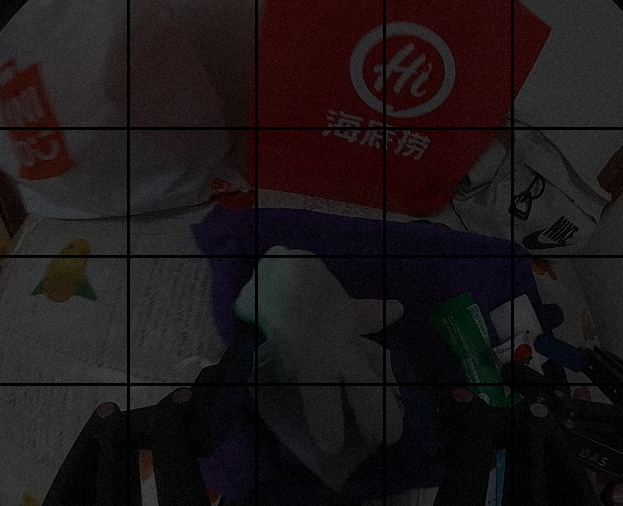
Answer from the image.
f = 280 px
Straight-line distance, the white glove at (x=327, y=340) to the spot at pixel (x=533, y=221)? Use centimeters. 32.0
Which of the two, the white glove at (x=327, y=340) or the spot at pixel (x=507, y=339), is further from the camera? spot at pixel (x=507, y=339)
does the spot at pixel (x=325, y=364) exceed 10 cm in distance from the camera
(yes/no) yes
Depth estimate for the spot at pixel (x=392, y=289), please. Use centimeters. 23.9
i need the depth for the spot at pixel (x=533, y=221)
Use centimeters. 27.5
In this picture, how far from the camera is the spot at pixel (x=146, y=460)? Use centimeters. 11.8
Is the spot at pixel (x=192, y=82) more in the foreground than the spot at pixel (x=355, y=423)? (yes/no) no
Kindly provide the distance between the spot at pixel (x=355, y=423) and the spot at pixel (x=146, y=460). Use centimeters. 14.2
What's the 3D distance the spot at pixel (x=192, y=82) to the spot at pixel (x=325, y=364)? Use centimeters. 21.5
